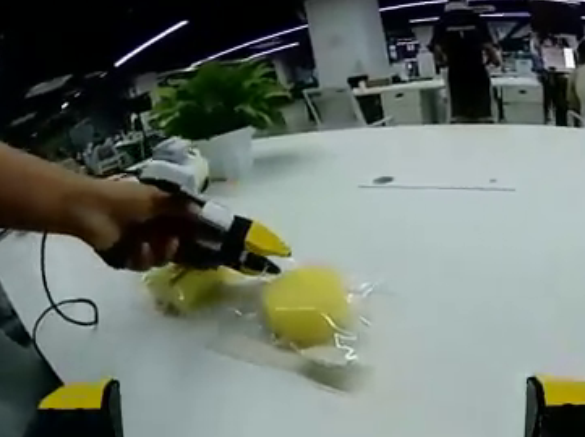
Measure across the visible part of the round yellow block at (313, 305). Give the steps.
True size ~ 7.1 cm
Edges: (267, 314), (347, 300)
Size in the image = sqrt((347 - 267)**2 + (314 - 300)**2) = 81 px
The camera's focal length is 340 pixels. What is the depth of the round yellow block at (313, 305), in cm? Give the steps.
Depth = focal length * true size / size in the image = 340 * 7.1 / 81 = 29.8 cm
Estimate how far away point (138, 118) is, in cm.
488.5
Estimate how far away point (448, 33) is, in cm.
222.8
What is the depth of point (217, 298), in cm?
38.7
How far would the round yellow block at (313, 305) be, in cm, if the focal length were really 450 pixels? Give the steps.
Depth = focal length * true size / size in the image = 450 * 7.1 / 81 = 39.4 cm
